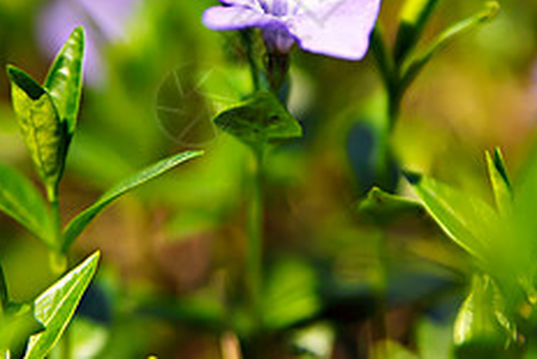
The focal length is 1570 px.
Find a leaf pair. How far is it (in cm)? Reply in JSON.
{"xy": [21, 188], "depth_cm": 20.8}
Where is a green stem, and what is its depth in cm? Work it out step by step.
Position in the image: (255, 242)
Edges: (255, 332), (258, 147)
Size in the image = sqrt((258 - 255)**2 + (332 - 147)**2) = 185 px
Real size ~ 2.6 cm
Distance = focal length * real size / size in the image = 1570 * 2.6 / 185 = 22.1 cm
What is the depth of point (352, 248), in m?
0.255
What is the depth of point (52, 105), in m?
0.197
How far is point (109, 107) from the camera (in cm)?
26.3
